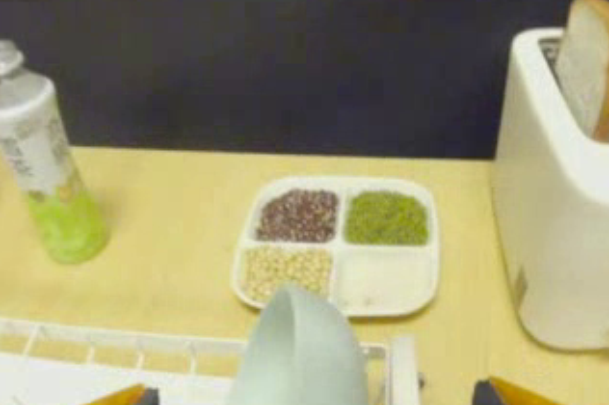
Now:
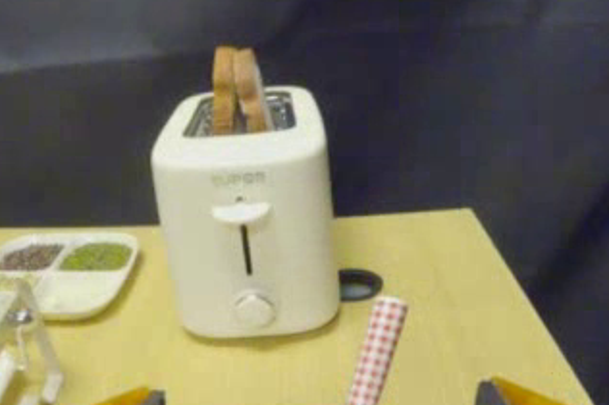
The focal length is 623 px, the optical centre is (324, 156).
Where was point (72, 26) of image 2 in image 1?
out of view
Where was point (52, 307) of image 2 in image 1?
[362, 302]
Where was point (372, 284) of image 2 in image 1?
out of view
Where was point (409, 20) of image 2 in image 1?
out of view
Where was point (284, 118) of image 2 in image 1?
out of view
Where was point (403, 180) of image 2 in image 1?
out of view
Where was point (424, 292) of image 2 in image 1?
out of view
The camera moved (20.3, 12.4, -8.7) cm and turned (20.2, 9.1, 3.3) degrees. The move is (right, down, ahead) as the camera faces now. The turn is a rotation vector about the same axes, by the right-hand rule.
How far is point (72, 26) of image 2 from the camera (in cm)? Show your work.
In image 1: out of view, so can't triangulate
Estimated depth ≈ 68.1 cm
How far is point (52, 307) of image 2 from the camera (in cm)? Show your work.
In image 1: (362, 302)
Lens distortion: too large to triangulate
Estimated depth ≈ 46.3 cm
